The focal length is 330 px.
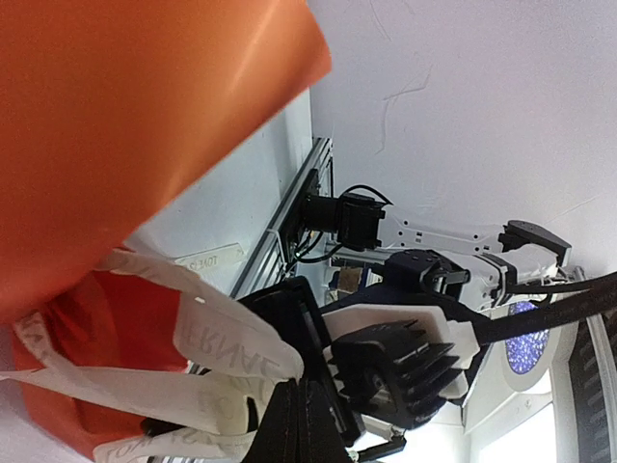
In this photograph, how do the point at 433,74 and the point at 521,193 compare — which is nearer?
the point at 433,74

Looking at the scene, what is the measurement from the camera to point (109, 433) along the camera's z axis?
0.112 m

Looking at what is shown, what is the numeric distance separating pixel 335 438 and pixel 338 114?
639mm

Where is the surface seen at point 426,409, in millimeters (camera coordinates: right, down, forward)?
(41, 59, 90)

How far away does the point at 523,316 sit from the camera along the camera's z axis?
101 millimetres

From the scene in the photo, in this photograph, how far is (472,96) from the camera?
0.532 metres

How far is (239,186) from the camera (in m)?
0.370

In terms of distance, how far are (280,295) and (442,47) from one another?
548mm

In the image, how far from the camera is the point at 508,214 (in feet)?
2.186

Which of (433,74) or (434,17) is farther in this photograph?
(433,74)

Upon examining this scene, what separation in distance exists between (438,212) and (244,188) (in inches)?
20.49

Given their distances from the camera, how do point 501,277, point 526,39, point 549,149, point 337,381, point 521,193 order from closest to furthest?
point 337,381 → point 501,277 → point 526,39 → point 549,149 → point 521,193

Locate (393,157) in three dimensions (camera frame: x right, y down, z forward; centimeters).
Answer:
(19.9, -14.4, 67.0)

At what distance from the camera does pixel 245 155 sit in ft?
1.223

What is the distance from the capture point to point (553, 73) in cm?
43.7

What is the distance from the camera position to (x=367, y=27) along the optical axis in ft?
1.656

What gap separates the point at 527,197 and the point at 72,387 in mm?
810
